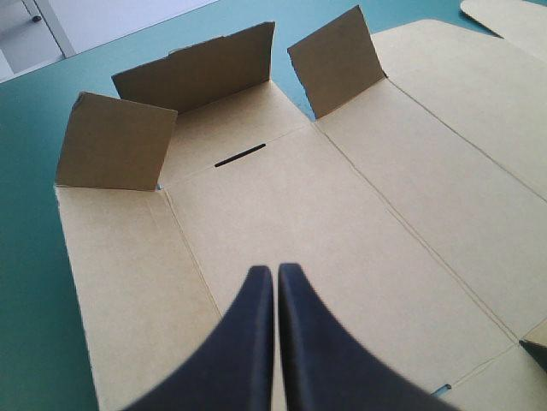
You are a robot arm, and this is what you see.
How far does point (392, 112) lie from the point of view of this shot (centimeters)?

~47.6 cm.

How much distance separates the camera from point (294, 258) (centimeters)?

~37.0 cm.

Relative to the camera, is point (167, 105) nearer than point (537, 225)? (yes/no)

No.

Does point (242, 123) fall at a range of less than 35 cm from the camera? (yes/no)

No.

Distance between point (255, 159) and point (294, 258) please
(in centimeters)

~13.0 cm.

